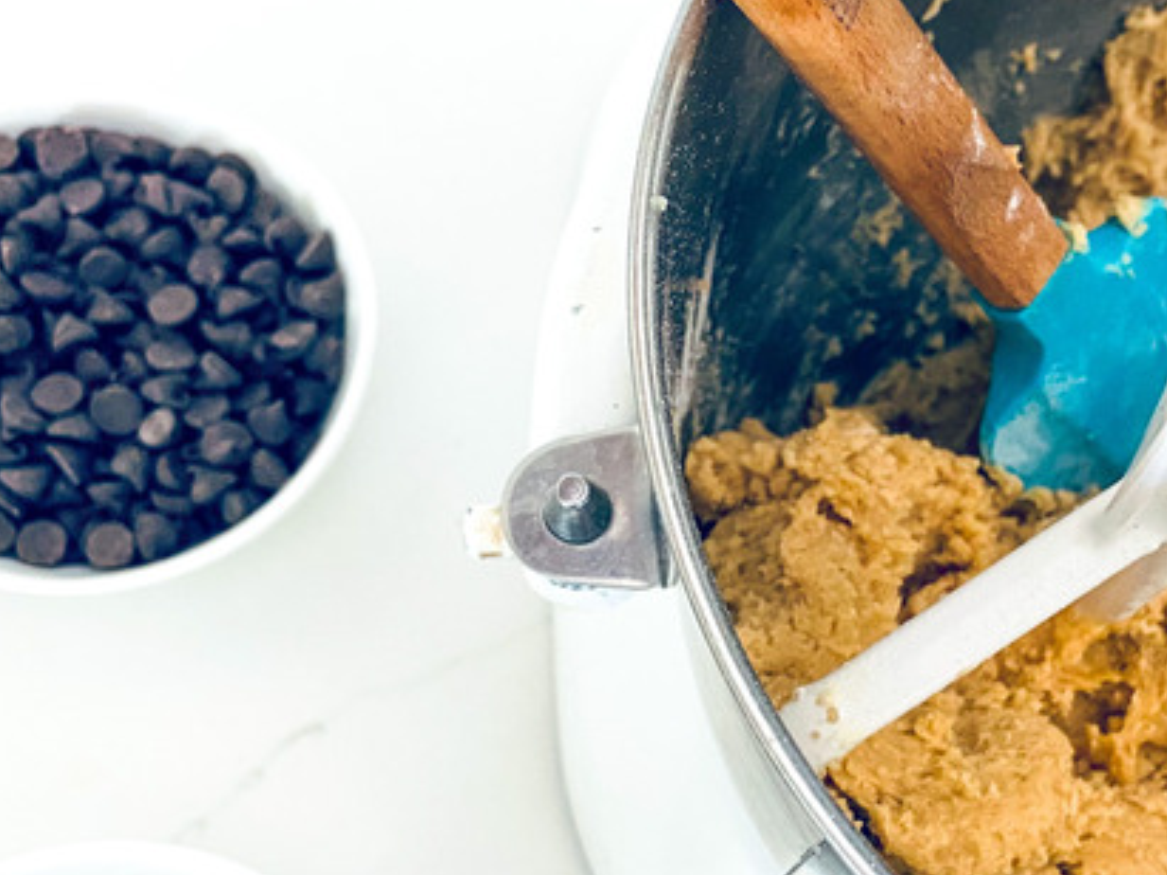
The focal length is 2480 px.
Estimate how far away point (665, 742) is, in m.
0.513
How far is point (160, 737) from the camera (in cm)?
54.8
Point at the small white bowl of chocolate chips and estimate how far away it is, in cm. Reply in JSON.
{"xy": [80, 348], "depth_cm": 54.1}
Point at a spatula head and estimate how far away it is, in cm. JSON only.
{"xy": [1086, 359], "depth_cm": 49.7}
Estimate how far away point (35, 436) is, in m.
0.534
